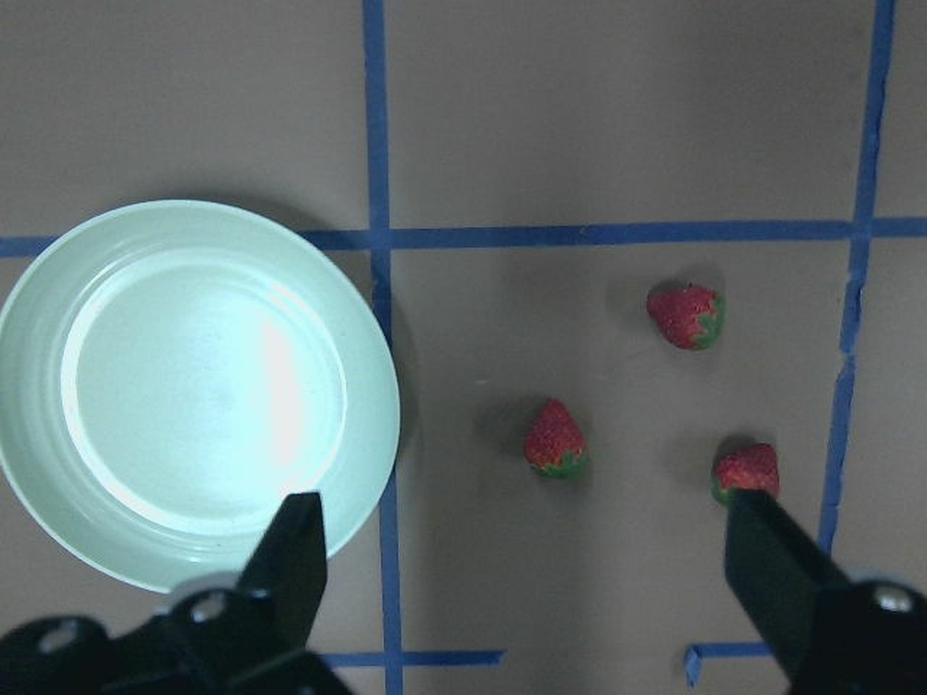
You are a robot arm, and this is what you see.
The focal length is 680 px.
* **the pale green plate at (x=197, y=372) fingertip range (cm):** 23.3
